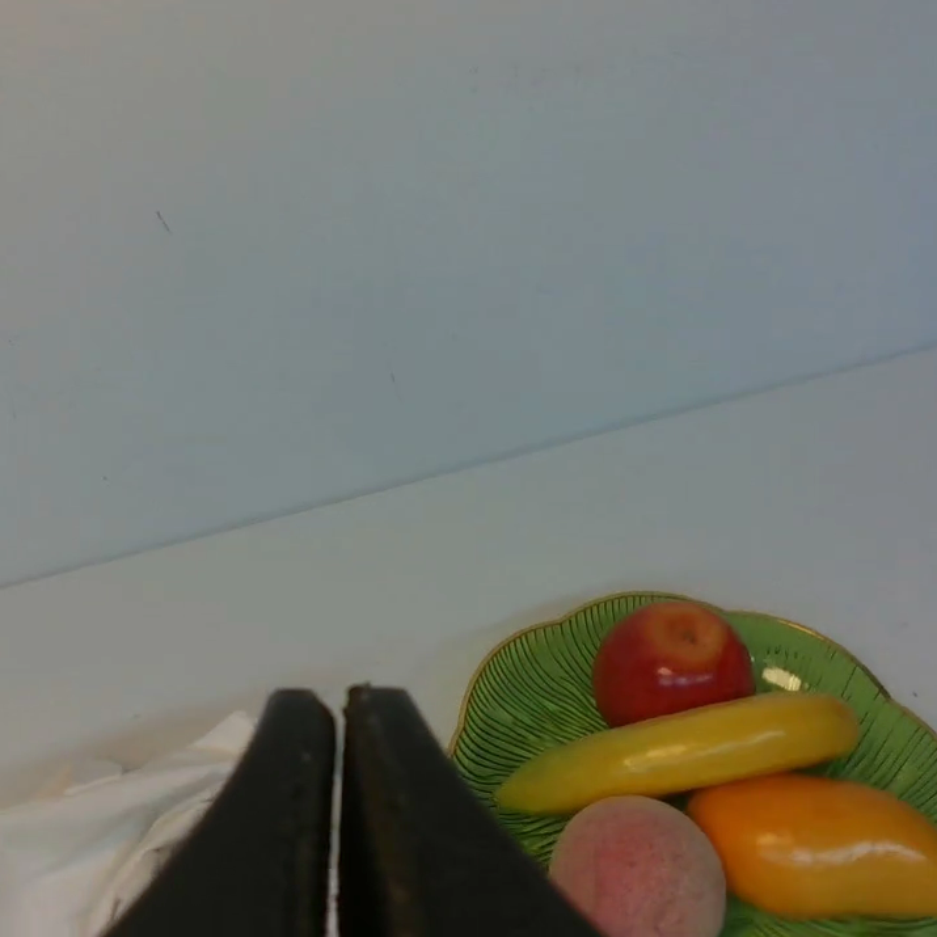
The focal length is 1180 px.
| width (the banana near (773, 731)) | 33 mm |
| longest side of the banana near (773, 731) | 169 mm |
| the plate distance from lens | 619 mm |
